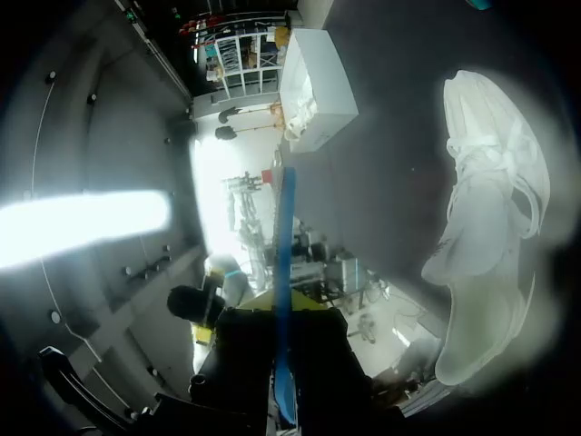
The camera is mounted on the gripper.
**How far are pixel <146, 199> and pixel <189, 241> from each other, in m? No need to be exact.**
2.52 metres

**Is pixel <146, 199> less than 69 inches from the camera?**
no

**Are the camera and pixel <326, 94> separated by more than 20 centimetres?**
yes

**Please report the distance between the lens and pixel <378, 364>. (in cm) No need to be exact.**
174 centimetres

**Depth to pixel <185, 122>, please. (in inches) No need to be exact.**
174 inches

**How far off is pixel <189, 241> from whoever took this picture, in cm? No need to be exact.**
483 centimetres

